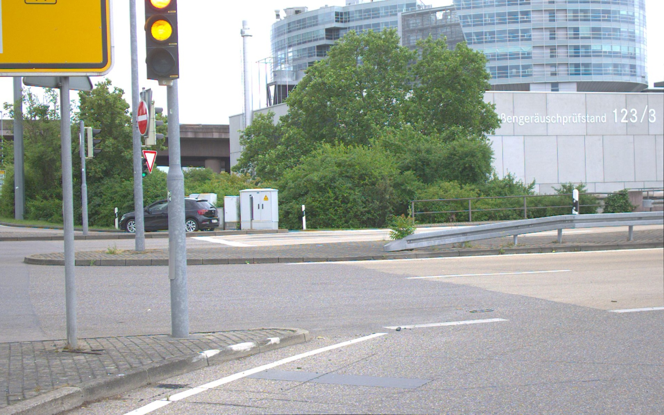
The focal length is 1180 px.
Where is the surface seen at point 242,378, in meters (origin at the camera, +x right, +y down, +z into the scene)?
(-0.68, 1.37, 9.34)

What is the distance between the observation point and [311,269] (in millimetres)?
21754

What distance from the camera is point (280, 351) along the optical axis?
35.9 feet

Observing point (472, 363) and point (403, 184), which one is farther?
point (403, 184)

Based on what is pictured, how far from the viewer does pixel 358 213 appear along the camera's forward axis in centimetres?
5088

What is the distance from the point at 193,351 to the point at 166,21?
303cm

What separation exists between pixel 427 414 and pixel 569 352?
135 inches

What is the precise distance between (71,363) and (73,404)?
2.02m

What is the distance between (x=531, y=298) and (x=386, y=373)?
672cm

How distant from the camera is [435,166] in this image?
53.6 meters

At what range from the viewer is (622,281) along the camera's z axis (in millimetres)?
18772

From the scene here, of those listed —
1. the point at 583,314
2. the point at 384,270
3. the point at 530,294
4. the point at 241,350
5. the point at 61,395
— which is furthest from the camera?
the point at 384,270

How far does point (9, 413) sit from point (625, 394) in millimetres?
4358

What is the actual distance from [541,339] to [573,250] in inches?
568

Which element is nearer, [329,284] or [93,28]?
[93,28]

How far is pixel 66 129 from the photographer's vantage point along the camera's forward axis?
63.9 m

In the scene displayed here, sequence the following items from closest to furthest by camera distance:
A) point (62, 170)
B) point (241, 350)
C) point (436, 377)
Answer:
point (436, 377) < point (241, 350) < point (62, 170)

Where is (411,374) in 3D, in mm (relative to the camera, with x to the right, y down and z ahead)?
(660, 1379, 9634)

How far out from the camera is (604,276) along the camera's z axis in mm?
19605

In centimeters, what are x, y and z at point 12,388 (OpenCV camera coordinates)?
(-221, 128, 825)

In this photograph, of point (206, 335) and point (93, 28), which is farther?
point (206, 335)

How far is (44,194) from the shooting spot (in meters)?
65.3

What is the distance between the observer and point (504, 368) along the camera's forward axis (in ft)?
32.6
